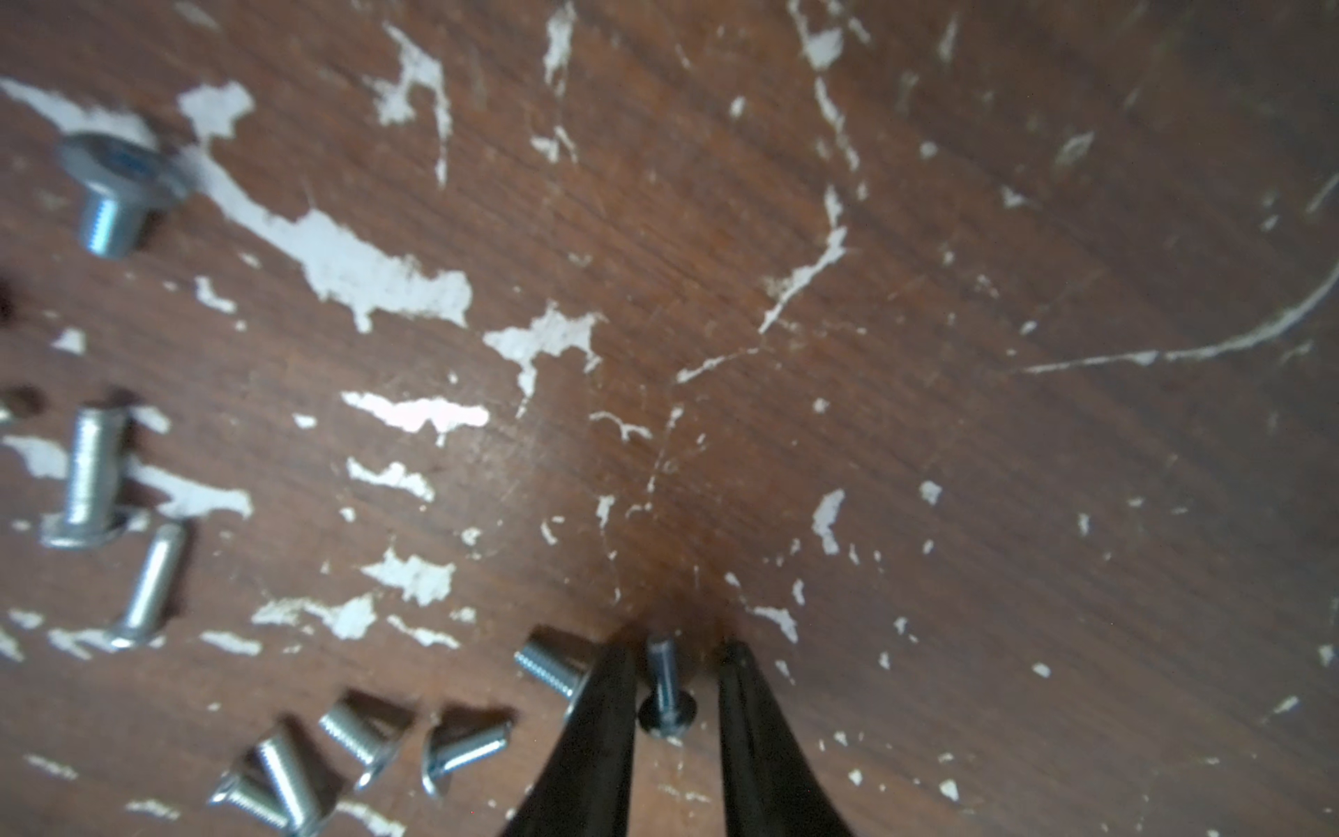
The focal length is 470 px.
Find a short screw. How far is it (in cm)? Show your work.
Location: (351, 730)
Endpoints: (325, 713), (382, 770)
Apparent size = √((382 - 325)² + (770 - 713)²) = 81 px
True size ≈ 1.6 cm
Depth = focal length × true size / apparent size = 470 × 1.6 / 81 = 9.3 cm
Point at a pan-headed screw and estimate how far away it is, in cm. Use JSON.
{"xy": [667, 713], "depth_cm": 8.9}
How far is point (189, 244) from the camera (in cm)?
7.3
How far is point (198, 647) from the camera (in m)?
0.09
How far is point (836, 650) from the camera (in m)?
0.10
